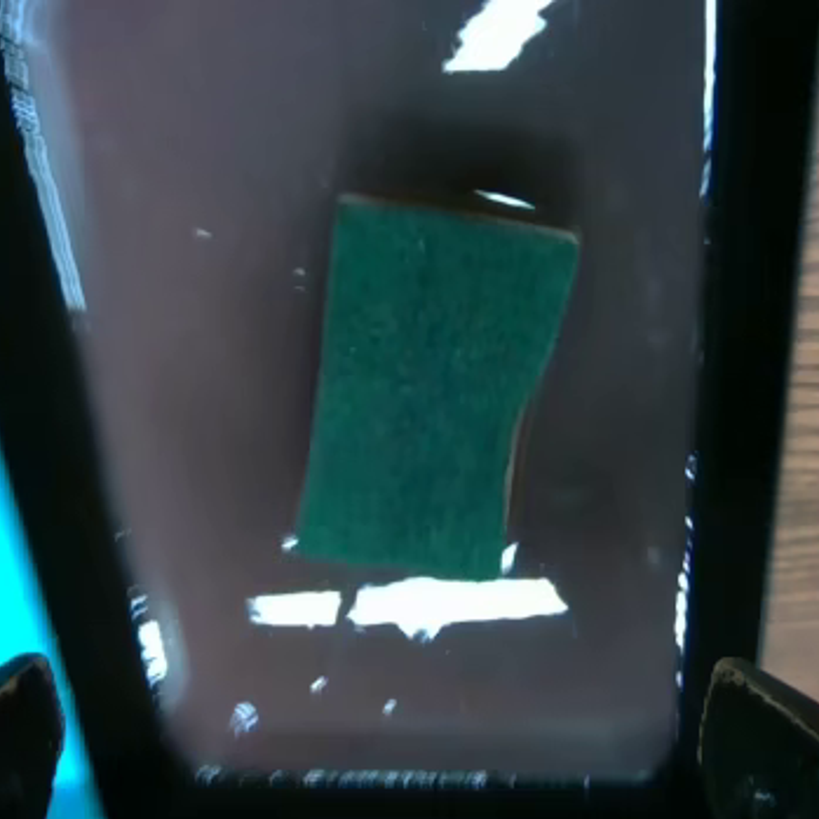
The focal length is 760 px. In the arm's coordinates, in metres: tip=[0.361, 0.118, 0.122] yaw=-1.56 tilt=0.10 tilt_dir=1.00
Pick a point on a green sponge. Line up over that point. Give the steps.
Green sponge: pixel (449, 282)
Spot straight below the gripper: (414, 411)
Error right in the picture ≈ 0.007 m
Error up in the picture ≈ 0.032 m
Picture right, in the arm's axes = (cos(yaw), sin(yaw)) = (cos(-1.56), sin(-1.56)) = (0.011, -1.000)
Picture up, in the arm's axes = (-sin(yaw), cos(yaw)) = (1.000, 0.011)
Move = error right × picture right + error up × picture up = 0.007 × (0.011, -1.000) + 0.032 × (1.000, 0.011) = (0.032, -0.007) m
New position = tip + move = (0.361, 0.118) + (0.032, -0.007) = (0.393, 0.111) m
Distance to move = √(0.032² + (-0.007)²) = 0.033 m
Already lined up (within 0.02 m)? 0.033 ≥ 0.02, so no
